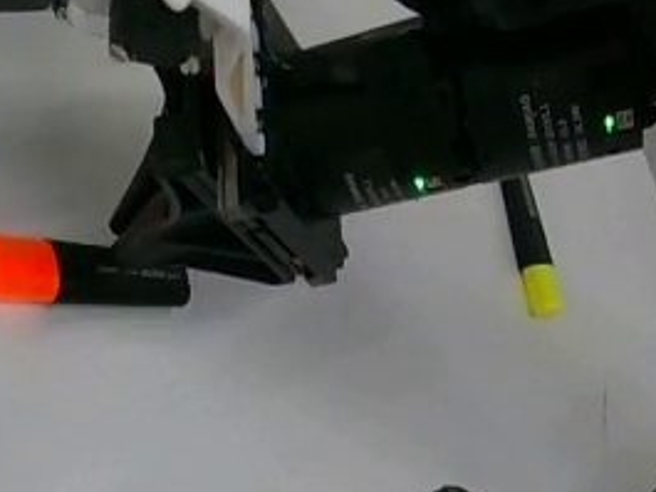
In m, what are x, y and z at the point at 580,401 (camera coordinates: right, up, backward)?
(0.173, -0.108, -0.684)

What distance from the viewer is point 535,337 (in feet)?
2.197

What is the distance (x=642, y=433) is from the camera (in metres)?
0.735

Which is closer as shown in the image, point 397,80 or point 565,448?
point 397,80

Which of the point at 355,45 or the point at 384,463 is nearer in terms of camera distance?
the point at 355,45

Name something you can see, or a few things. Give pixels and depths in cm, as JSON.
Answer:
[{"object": "yellow-black highlighter", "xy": [530, 253], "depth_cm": 67.8}]

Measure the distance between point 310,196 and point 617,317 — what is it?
49.5 centimetres

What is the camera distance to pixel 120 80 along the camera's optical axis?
47.2cm

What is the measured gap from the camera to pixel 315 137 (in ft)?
1.033

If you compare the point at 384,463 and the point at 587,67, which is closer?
the point at 587,67

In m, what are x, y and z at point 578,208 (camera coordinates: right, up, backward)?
(0.186, 0.025, -0.771)

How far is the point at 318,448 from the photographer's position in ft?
1.589

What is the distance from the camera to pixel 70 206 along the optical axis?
42.5 centimetres

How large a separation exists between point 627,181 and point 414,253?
32.1 centimetres

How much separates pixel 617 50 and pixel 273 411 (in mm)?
248

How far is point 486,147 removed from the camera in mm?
309

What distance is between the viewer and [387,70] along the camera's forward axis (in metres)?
0.308

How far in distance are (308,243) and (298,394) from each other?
0.552 feet
